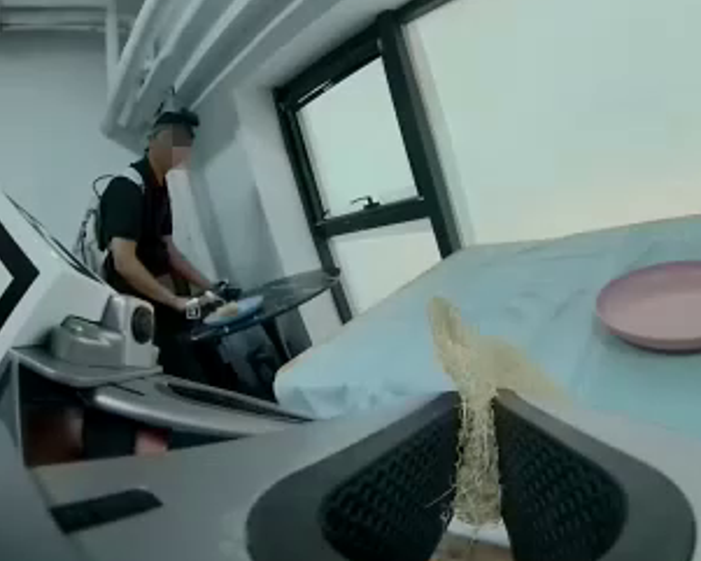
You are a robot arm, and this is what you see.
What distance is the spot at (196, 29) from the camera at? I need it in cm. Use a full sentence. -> From the lens, the spot at (196, 29) is about 146.8 cm away.
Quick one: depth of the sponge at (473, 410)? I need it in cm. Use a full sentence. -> The distance from the camera to the sponge at (473, 410) comes out to 10.0 cm.
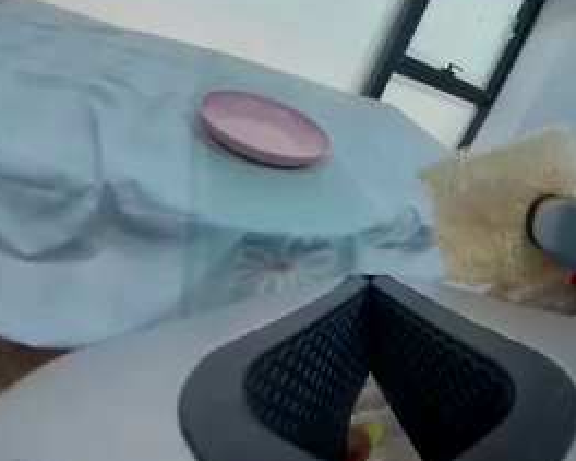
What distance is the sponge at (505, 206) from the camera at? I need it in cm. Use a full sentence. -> From the lens, the sponge at (505, 206) is about 12.6 cm away.
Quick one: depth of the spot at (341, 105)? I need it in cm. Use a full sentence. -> The distance from the camera to the spot at (341, 105) comes out to 93.6 cm.
